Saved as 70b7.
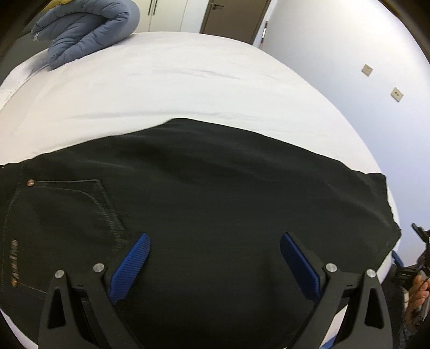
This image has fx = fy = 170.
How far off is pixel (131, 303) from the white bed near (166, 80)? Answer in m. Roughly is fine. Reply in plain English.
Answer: My estimate is 0.34m.
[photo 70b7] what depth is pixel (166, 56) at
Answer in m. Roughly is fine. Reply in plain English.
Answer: The camera is 0.37m from pixel (166, 56).
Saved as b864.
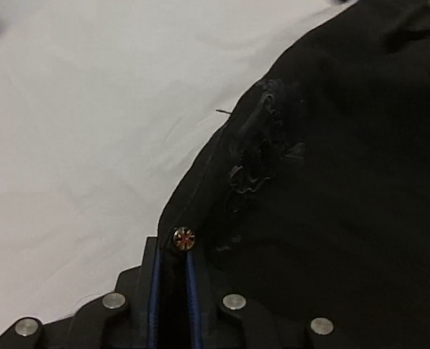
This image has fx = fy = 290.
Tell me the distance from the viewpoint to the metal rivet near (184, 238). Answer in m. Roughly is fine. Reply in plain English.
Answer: It's roughly 0.12m from the lens.
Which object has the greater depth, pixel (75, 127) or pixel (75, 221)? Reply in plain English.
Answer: I'd go with pixel (75, 127).
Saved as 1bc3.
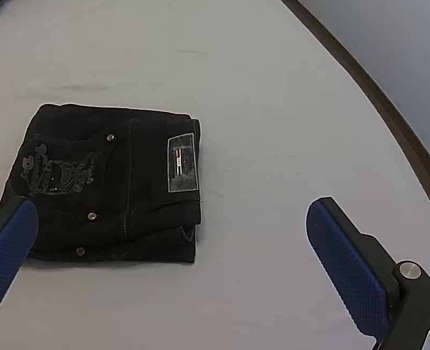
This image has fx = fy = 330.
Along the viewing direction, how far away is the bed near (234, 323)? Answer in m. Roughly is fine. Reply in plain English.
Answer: About 0.30m from the camera.
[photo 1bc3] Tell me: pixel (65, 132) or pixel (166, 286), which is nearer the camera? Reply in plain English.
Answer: Should be pixel (166, 286).
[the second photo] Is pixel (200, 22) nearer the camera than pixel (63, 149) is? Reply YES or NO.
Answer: NO
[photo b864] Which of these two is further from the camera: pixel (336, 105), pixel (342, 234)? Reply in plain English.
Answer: Pixel (336, 105), I'd say.
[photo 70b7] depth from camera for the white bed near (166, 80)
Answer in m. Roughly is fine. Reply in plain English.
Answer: Approximately 0.27m.
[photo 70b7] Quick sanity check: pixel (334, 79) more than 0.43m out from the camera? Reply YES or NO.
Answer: YES
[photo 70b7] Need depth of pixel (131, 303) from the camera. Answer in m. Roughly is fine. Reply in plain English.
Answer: Close to 0.08m.
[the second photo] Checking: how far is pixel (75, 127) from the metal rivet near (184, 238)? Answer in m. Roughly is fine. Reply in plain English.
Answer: Straight line: 0.24m.
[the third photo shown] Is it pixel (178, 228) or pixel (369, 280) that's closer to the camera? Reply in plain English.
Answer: Pixel (369, 280) is nearer.
